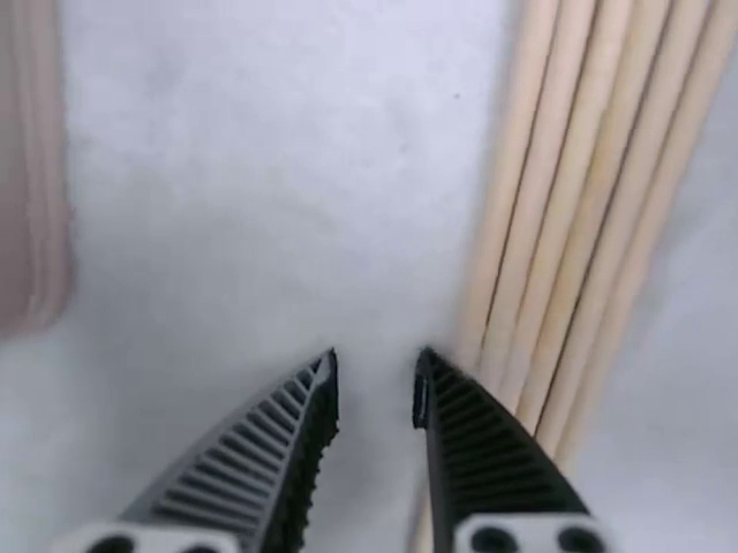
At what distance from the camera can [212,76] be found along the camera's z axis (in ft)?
0.360

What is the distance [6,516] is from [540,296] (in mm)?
170

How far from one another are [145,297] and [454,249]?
0.252ft

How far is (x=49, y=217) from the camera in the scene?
119 millimetres

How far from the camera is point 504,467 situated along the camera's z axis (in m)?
0.092

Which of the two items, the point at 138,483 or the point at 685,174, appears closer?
the point at 685,174

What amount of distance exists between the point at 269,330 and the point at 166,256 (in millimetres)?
30

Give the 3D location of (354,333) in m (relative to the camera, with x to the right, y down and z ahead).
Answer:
(-0.004, 0.014, 0.130)

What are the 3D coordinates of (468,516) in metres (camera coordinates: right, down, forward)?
(0.015, 0.038, 0.082)

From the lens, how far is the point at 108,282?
12.9 cm

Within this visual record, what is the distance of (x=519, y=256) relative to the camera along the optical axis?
11.7cm

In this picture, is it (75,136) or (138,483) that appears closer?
(75,136)

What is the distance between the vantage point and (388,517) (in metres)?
0.150

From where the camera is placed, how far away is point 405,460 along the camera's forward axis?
14.3 cm

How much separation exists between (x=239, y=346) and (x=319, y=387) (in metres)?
0.029

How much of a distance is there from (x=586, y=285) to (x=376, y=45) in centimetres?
7.0

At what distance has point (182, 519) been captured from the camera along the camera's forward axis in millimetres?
81

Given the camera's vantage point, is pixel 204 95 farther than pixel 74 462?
No

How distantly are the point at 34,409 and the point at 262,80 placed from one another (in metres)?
0.110

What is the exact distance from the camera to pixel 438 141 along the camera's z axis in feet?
0.366

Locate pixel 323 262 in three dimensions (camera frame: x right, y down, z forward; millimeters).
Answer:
(-11, -4, 123)
